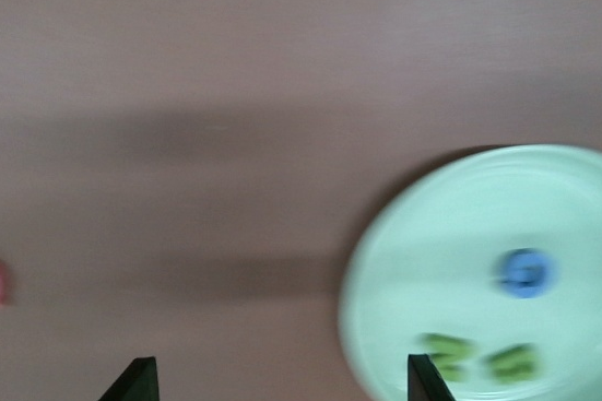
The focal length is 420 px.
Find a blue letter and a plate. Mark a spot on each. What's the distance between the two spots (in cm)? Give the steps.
Blue letter: at (527, 271), depth ≈ 26.3 cm
Plate: at (439, 271), depth ≈ 26.7 cm
Gap across the image ≈ 5.4 cm
Depth gap = 26.7 − 26.3 = 0.4 cm
Total distance = √(gap across the image² + depth gap²) = √(5.4² + 0.4²) = 5.4 cm
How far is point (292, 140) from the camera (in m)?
0.249
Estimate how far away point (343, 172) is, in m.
0.253
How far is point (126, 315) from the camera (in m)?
0.285
